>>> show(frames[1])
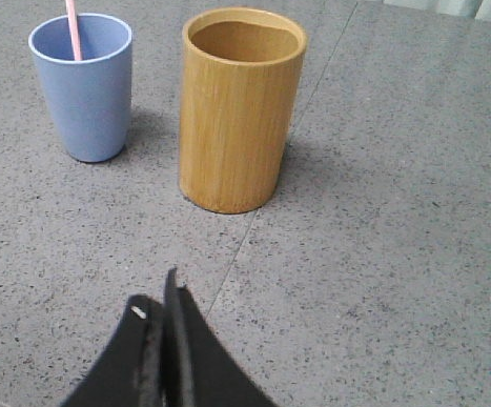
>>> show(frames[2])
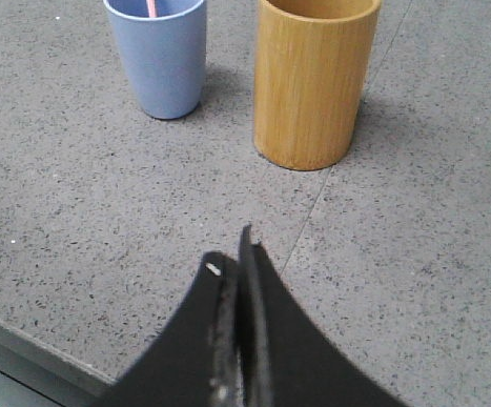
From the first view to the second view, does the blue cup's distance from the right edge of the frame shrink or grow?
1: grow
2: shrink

2

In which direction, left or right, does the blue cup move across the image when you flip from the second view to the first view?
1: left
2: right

1

